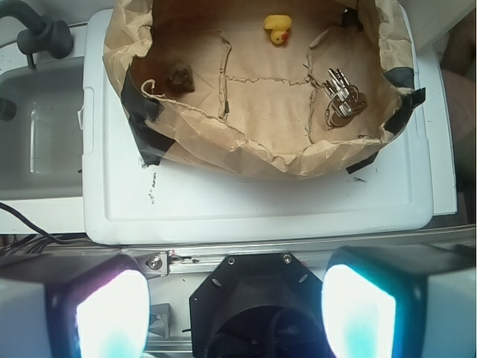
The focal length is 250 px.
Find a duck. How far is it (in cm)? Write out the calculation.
Position in the image: (279, 24)
Edge pixels: (278, 15), (278, 44)
Size in pixels = 44 - 15 = 29 px
Real size ≈ 3.0 cm
Depth = focal length * real size / size in pixels = 250 * 3.0 / 29 = 25.9 cm
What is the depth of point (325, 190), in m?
0.28
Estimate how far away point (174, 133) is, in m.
0.18
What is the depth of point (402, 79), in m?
0.17
